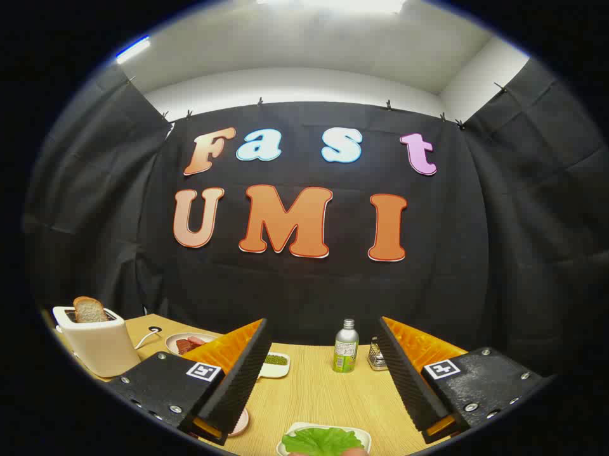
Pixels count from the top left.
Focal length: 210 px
> Tell me how far into the scene the bottle at (346, 347) sits, measured from the camera.
A) 16.8 inches B) 37.2 inches C) 11.3 inches D) 25.0 inches
A) 16.8 inches
> what is distance of point (455, 303) to the camera
A) 10.9 inches B) 24.5 inches C) 16.3 inches
B) 24.5 inches
> If I'm looking through this camera, how far away is point (490, 218)?
A) 12.6 inches B) 49.8 inches C) 25.1 inches
C) 25.1 inches
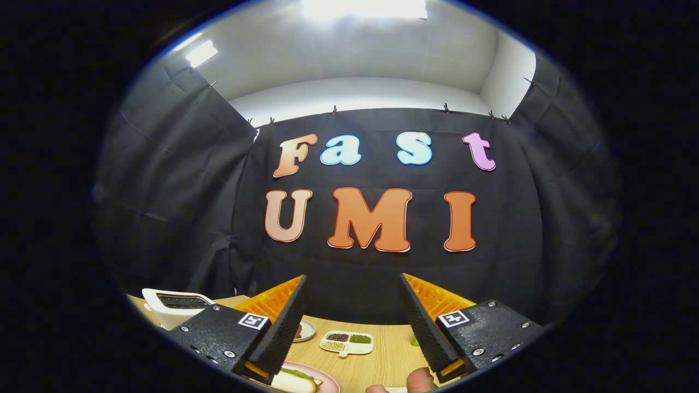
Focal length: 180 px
> Tell me how far into the scene the small plate at (306, 329) sits, measured from the camera.
A) 10.1 inches B) 18.5 inches
B) 18.5 inches
> what is distance of point (375, 113) to the camera
A) 63.9 inches B) 41.8 inches
B) 41.8 inches
> If I'm looking through this camera, how far away is point (430, 96)?
A) 74.5 inches B) 22.0 inches C) 33.1 inches D) 49.6 inches
D) 49.6 inches
